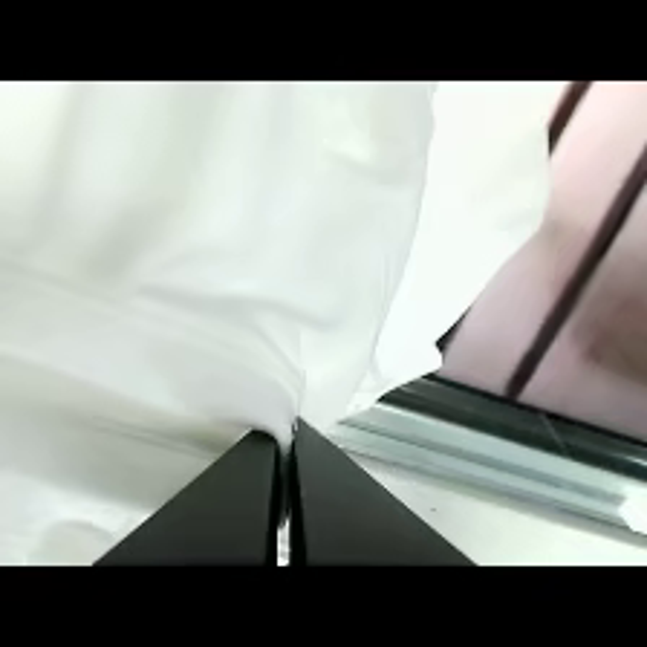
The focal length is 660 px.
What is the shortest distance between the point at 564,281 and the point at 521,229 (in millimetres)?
43

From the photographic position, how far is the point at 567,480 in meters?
0.428

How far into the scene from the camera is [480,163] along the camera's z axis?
1.101 feet

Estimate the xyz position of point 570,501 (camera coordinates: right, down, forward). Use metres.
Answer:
(0.189, 0.093, 0.434)

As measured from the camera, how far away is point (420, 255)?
35.3cm

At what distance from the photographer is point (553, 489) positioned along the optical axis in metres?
0.430

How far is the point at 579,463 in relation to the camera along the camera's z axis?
1.386 ft

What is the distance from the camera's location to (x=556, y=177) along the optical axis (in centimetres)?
34.1

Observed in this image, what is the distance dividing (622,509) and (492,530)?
0.283 feet

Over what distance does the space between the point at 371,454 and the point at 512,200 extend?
0.572 ft

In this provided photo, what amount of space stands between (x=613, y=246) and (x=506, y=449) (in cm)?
13.7

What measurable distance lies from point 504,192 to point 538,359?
0.346 ft

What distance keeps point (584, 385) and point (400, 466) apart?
0.121 m

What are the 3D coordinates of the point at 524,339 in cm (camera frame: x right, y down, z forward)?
(14.1, -1.1, 38.4)

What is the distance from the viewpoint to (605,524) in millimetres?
441

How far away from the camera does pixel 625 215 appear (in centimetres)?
35.0

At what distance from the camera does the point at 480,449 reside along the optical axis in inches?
16.45

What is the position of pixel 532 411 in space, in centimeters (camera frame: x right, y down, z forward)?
(15.5, 3.2, 40.6)
